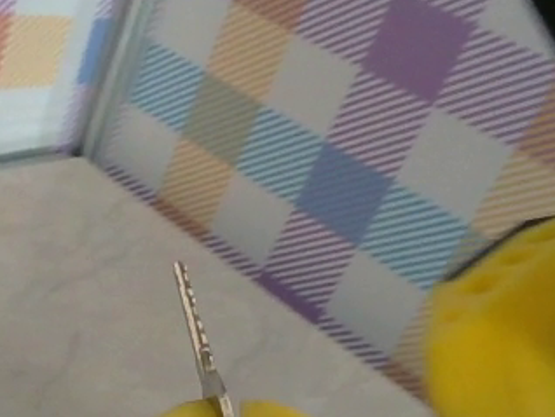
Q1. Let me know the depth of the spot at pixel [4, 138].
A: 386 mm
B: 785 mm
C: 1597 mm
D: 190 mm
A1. B

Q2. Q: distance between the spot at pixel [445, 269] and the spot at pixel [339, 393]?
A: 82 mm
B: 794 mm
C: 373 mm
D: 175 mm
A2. D

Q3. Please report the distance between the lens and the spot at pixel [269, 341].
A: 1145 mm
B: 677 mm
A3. B

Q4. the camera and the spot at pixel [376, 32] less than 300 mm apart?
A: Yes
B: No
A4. B

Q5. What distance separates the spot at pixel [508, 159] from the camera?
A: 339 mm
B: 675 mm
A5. B

